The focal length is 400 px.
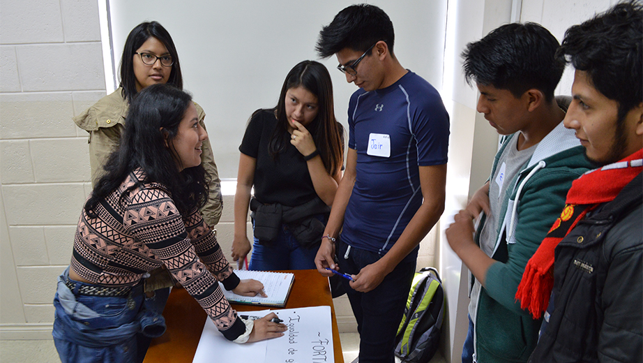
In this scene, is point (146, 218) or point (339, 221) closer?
point (146, 218)

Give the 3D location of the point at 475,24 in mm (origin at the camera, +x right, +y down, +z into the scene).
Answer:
(749, -763, 1953)

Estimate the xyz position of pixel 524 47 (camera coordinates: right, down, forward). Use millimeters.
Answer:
(453, -297, 893)

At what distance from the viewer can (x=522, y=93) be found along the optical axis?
0.91 m

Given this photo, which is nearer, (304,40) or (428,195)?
(428,195)

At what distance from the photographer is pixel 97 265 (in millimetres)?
1115

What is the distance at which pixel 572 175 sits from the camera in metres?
0.78

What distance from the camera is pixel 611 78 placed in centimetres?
62

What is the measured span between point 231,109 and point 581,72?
80.2 inches

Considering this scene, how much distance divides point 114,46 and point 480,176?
2141 millimetres

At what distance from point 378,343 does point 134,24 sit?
7.03 ft

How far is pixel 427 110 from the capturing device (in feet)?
4.19

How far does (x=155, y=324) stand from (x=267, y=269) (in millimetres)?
685

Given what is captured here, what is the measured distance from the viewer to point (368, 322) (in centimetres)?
146

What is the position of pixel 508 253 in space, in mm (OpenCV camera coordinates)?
(428, 165, 916)

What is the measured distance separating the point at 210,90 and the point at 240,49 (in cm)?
30

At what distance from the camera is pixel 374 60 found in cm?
135

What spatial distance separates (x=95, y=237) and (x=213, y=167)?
0.75m

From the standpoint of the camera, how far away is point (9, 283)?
2.47 metres

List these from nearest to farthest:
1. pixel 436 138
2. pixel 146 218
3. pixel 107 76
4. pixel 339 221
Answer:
pixel 146 218, pixel 436 138, pixel 339 221, pixel 107 76

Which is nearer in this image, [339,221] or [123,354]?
[123,354]

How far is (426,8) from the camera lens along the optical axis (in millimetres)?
2363

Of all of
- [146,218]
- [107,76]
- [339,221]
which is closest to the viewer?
[146,218]
